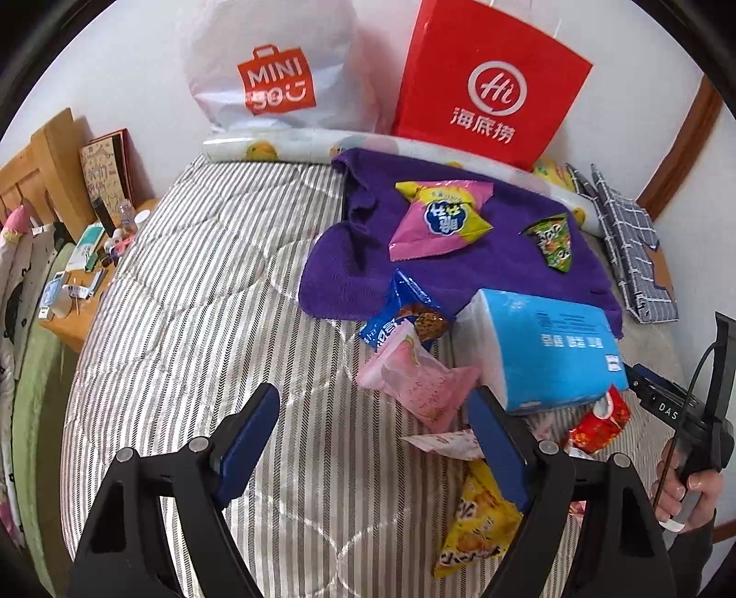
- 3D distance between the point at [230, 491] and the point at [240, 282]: 19.2 cm.
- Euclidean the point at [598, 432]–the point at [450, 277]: 20.0 cm.
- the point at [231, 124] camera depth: 27.8 cm.
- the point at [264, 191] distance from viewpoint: 28.6 cm.
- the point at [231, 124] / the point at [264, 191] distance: 12.8 cm.
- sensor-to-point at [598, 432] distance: 16.6 cm.
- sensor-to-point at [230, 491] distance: 6.1 cm.
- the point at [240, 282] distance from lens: 22.2 cm.
